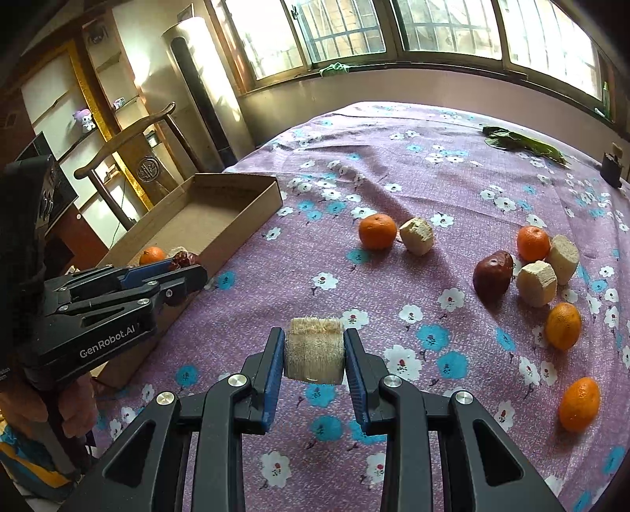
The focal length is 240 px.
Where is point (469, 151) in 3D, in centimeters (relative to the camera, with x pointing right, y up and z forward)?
(25.4, 19.3, 29.1)

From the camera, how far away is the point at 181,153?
63.84 inches

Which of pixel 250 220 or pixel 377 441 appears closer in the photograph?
pixel 377 441

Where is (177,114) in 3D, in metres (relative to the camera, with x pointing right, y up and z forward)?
(-1.090, 1.285, 1.439)

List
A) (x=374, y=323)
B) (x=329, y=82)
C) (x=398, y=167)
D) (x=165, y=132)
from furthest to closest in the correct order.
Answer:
(x=165, y=132) > (x=329, y=82) > (x=398, y=167) > (x=374, y=323)

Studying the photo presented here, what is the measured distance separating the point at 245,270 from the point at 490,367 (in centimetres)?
22.5

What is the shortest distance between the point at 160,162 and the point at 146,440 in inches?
37.24

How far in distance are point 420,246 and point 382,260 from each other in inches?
1.38

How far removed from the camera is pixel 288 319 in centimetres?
18.5

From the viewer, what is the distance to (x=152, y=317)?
0.102 metres

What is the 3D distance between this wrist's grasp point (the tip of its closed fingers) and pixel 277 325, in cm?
6.2

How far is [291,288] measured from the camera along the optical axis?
204 mm

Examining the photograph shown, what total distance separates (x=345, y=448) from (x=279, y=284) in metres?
0.145

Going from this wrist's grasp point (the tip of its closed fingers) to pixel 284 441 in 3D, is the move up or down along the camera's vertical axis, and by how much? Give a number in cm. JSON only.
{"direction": "down", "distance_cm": 7.0}

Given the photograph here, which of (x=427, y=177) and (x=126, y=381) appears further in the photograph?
(x=427, y=177)

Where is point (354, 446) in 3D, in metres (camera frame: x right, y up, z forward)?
(0.025, -0.102, 0.112)

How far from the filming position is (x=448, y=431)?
5.7 centimetres

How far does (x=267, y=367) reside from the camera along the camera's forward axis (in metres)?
0.084

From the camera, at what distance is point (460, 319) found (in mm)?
139

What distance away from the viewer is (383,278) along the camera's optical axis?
0.187 metres

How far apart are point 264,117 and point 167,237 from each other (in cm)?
182.2

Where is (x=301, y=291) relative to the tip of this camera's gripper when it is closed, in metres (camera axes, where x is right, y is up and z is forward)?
(-0.010, 0.020, 0.069)

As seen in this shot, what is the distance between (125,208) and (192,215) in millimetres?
1883

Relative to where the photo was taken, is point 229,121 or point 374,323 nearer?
point 374,323

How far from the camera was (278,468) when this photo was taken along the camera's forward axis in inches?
4.38

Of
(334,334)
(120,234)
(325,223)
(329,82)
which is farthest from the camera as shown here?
(120,234)

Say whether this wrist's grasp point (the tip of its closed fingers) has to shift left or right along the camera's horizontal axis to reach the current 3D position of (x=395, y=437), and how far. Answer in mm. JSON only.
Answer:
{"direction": "right", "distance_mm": 22}
